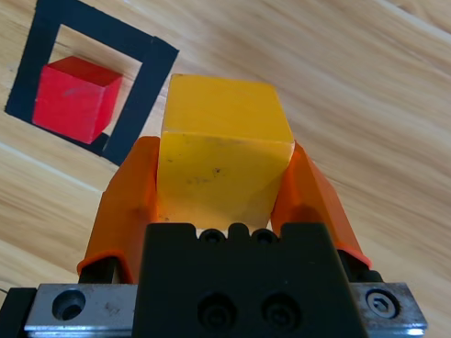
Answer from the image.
Prompt: Is a left pan the correct fix for the black tape square being off-centre?
(a) yes (b) no
Response: a

Prompt: Does a tool sliding straight from the yellow cube near x=220, y=150 to the red cube near x=73, y=98 move toward the image's right edge?
(a) no (b) yes
Response: a

Prompt: To reach the black tape square from the image centre, should the gripper move towards or away from the image's left edge?
(a) away from (b) towards
Response: b

Prompt: Rotate this image 180 degrees: would the yellow cube near x=220, y=150 then appear lower than the black tape square?
(a) yes (b) no
Response: b

Prompt: A bar sliding in from the right side of the image would reach which one last, the red cube near x=73, y=98 or the yellow cube near x=220, y=150?
(a) the yellow cube (b) the red cube
Response: b

Prompt: Would the black tape square lead if the black tape square and the yellow cube near x=220, y=150 got reeled in toward the camera together?
(a) no (b) yes
Response: a

